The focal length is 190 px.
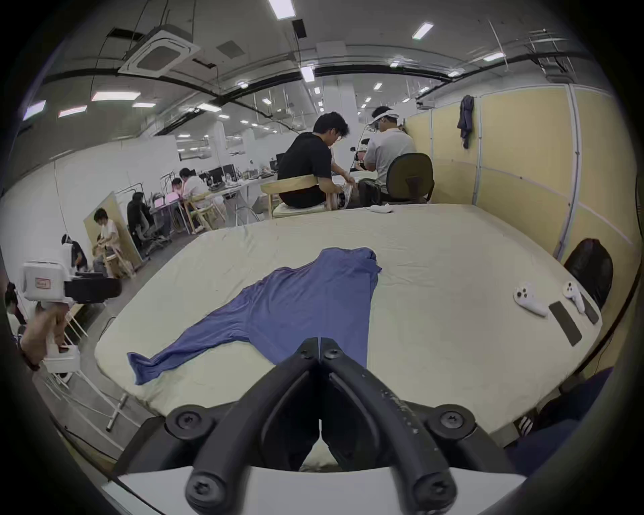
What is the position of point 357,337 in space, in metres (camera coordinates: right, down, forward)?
(0.076, 0.172, 0.382)

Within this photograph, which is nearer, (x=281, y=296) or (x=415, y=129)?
(x=281, y=296)

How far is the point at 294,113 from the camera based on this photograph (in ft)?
20.16

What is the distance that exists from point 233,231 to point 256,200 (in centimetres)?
111.5

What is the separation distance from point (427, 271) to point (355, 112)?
6759mm

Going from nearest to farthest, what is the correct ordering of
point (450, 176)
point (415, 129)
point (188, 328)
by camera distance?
point (188, 328)
point (450, 176)
point (415, 129)

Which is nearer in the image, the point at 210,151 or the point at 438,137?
the point at 438,137

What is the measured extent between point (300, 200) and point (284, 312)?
1138 millimetres

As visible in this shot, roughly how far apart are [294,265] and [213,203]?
339.1 centimetres

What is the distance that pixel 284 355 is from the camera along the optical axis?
1.205ft

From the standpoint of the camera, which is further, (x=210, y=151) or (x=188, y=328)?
(x=210, y=151)

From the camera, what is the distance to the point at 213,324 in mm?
463

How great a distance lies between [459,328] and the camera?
337 mm

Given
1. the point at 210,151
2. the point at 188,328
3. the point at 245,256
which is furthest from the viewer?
the point at 210,151

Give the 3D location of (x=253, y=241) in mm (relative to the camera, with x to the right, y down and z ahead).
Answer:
(-349, -83, 935)

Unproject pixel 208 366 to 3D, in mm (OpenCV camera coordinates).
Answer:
(-268, 259, 351)

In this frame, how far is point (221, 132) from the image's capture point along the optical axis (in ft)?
19.61

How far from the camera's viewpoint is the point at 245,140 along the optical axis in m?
6.68

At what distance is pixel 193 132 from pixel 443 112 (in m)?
8.64

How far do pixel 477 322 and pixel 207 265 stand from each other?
1.01 metres

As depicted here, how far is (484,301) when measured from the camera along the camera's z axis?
0.37 m

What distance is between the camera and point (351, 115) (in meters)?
5.18

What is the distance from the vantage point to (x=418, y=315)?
0.40 meters
